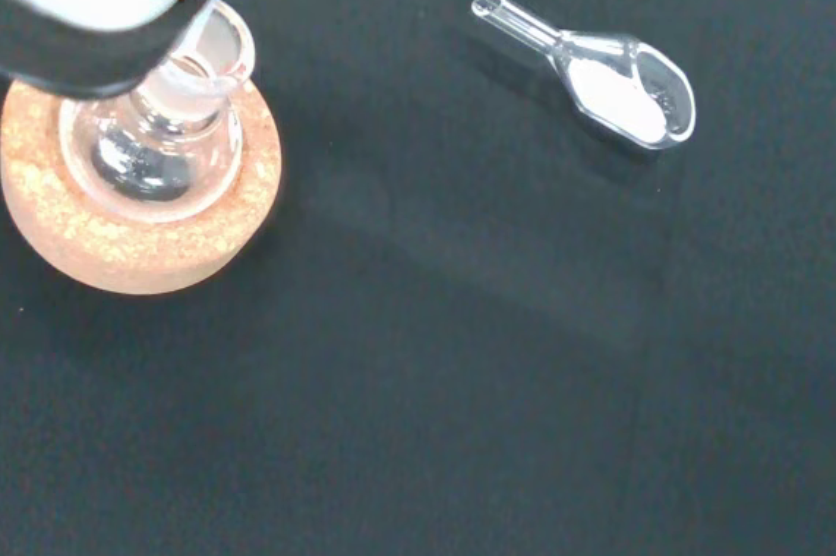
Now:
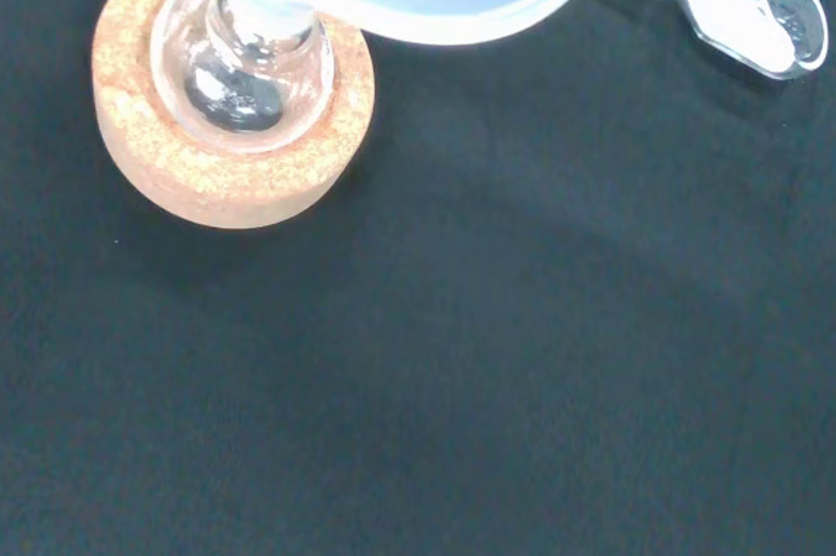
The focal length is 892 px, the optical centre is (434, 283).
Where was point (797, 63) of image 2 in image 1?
[668, 135]
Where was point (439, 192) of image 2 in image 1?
[343, 256]
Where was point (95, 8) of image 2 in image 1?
[4, 84]
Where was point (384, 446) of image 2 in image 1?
[292, 505]
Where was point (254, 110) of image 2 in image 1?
[162, 181]
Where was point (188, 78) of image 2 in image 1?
[96, 152]
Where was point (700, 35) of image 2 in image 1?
[581, 109]
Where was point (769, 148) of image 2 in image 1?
[646, 212]
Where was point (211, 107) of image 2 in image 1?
[120, 179]
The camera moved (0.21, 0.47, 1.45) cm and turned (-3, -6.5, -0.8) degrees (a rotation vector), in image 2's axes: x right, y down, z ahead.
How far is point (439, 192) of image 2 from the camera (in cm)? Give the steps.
In image 1: (343, 256)
Lens distortion: small
With the camera's turn undone = (343, 256) rotated by (3, 6.5, 0.8) degrees = (445, 209)
Disparity in y = 209 - 192 = 17 px
Pixels from centre = 209 - 283 = -74 px
Depth = (focal length * move down - pixels from centre * move ahead) / disparity = (892 * 0.47 - (-74) * 1.45) / 17 = (419.24 - (-107.3)) / 17 = 526.54 / 17 = 31.0 cm
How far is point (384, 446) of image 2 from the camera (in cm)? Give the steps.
In image 1: (292, 505)
Lens distortion: small
With the camera's turn undone = (292, 505) rotated by (3, 6.5, 0.8) degrees = (393, 452)
Disparity in x = 393 - 384 = 9 px, too small to triangulate
Depth ~ 27.6 cm
